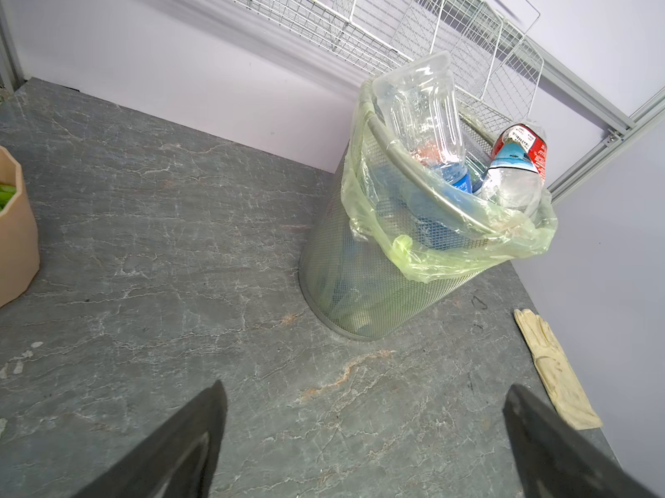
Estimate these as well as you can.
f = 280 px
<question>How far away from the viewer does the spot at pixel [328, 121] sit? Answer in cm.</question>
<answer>~59.7 cm</answer>
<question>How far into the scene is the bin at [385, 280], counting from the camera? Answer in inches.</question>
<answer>~12.7 in</answer>
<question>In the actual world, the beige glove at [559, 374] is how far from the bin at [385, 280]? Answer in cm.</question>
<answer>~55.0 cm</answer>
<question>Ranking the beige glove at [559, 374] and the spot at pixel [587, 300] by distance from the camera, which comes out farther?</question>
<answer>the spot at pixel [587, 300]</answer>
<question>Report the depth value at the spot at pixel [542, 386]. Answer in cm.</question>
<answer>~55.7 cm</answer>
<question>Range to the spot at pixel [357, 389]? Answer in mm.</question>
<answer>~405 mm</answer>
